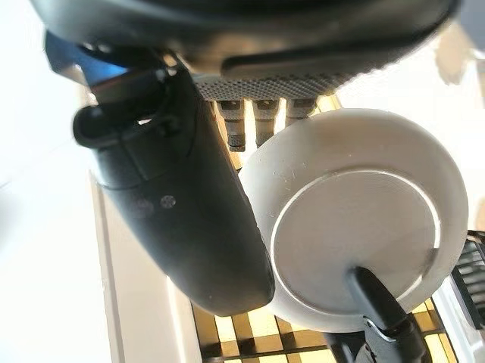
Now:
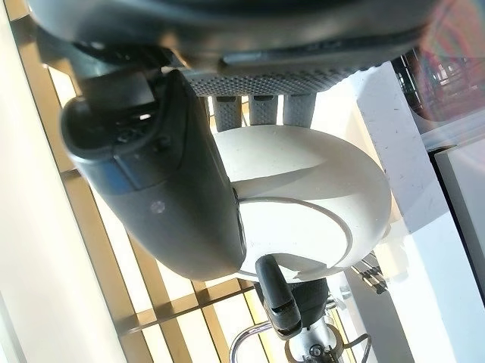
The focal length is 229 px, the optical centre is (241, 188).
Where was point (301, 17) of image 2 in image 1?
on the gripper
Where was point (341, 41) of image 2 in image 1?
on the gripper
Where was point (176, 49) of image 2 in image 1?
on the gripper
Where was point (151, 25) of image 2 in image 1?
on the gripper
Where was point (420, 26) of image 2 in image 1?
on the gripper
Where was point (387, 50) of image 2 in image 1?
on the gripper
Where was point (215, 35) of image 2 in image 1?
on the gripper
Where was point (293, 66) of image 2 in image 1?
on the gripper
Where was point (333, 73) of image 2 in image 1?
on the gripper
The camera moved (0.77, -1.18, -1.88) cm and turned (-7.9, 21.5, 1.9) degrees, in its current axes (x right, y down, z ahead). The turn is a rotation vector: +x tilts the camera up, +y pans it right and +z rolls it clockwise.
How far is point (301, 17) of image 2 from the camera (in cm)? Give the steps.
In image 1: it moves with the camera, so can't triangulate
Depth ≈ 4.0 cm
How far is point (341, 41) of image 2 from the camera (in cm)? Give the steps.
In image 1: it moves with the camera, so can't triangulate
Depth ≈ 4.7 cm
